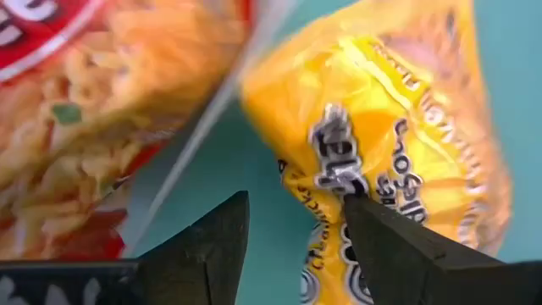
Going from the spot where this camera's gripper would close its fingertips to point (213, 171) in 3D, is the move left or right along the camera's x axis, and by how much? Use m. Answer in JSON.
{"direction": "left", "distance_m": 0.038}

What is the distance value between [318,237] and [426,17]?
0.086 metres

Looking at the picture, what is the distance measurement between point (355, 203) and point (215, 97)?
0.074 meters

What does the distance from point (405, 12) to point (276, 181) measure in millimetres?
86

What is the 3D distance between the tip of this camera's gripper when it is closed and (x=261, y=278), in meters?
0.056

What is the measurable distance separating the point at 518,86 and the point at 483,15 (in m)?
0.041

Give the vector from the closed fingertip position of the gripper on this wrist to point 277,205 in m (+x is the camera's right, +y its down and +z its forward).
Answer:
(-0.008, 0.005, 0.025)

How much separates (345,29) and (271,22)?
4.2 centimetres

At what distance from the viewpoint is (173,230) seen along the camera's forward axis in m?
0.131

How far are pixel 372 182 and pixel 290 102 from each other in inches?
1.45

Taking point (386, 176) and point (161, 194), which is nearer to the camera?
point (386, 176)

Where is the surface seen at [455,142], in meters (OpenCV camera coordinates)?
(0.062, -0.004, 0.093)

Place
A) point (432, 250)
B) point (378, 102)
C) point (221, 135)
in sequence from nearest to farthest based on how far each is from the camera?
point (432, 250) < point (378, 102) < point (221, 135)

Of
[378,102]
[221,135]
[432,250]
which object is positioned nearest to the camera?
[432,250]

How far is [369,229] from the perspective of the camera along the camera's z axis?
83 mm

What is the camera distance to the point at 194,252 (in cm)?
6.0

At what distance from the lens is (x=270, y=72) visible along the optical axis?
88mm

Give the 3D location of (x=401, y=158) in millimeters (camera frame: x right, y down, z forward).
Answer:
(42, 1, 89)

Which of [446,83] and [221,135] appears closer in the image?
[446,83]

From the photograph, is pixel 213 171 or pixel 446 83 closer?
pixel 446 83

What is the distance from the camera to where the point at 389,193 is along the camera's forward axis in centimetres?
8.9

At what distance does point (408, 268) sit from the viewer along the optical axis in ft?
0.211

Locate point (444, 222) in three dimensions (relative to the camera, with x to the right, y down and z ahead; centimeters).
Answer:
(5.9, 2.3, 9.3)

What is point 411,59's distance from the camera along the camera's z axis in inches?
3.58

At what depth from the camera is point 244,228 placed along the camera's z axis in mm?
92

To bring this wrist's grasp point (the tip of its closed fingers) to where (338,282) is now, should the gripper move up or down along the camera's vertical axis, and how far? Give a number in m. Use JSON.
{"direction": "down", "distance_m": 0.025}

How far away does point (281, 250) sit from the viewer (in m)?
0.139
